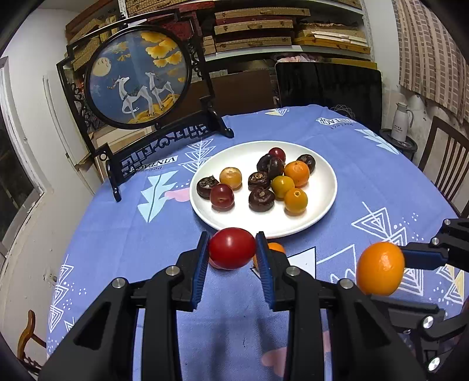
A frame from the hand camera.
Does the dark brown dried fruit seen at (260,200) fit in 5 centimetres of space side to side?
yes
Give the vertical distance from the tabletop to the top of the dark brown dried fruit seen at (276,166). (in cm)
about 5.3 centimetres
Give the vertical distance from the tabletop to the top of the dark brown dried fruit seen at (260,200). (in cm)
about 2.7 centimetres
